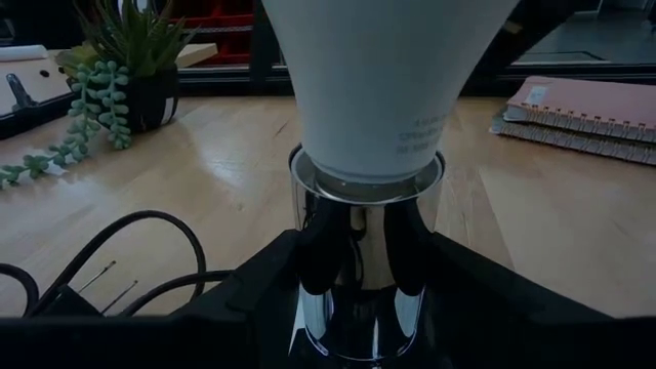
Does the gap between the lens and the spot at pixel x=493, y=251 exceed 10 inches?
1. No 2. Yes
1. No
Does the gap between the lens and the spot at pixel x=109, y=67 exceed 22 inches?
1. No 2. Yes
1. No
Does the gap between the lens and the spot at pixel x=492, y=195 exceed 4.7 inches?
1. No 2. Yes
2. Yes
